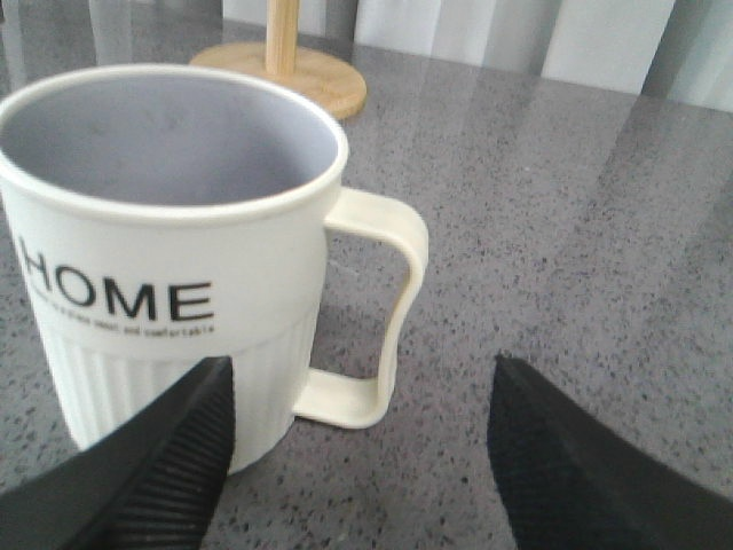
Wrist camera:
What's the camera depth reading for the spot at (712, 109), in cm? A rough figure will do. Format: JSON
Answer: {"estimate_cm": 54}
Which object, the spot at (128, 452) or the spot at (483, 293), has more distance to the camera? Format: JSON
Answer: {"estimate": "spot at (483, 293)"}
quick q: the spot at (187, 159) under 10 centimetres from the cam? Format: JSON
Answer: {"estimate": false}
